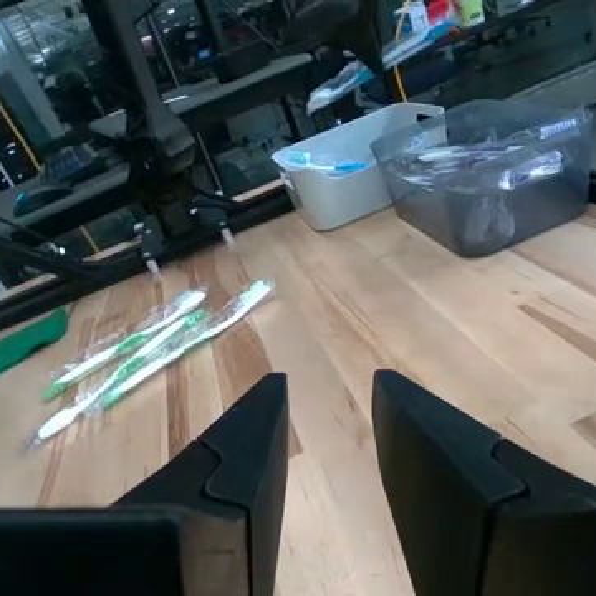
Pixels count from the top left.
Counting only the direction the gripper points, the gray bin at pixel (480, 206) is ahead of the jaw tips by 34.7 centimeters.
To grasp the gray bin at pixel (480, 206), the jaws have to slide right.
